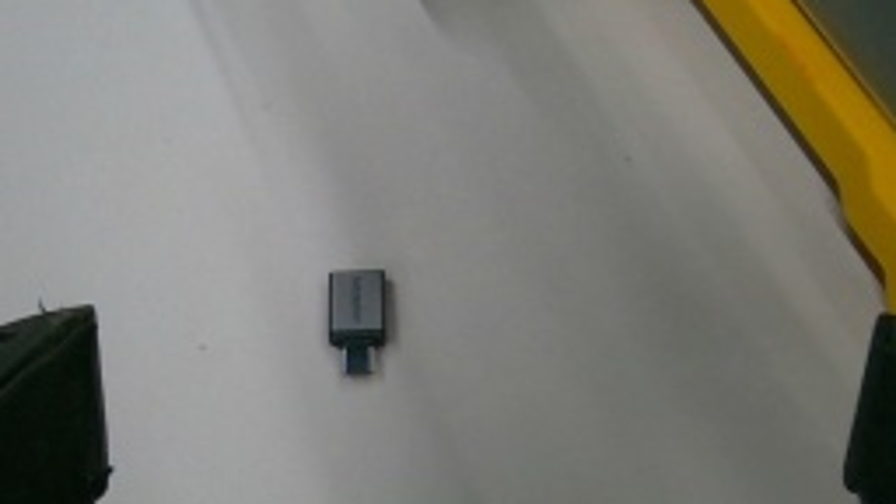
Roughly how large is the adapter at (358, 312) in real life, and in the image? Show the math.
Physical span ≈ 2.6 cm
Endpoints: (358, 271), (358, 376)
Span in pixels = 376 − 271 = 105 px
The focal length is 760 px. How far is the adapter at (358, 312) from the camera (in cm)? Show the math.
Depth = focal length × physical span / span in pixels = 760 × 2.6 / 105 = 18.8 cm
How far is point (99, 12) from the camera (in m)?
0.237
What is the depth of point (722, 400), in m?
0.188
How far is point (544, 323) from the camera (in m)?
0.196
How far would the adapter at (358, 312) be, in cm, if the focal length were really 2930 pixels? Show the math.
Depth = focal length × physical span / span in pixels = 2930 × 2.6 / 105 = 72.6 cm
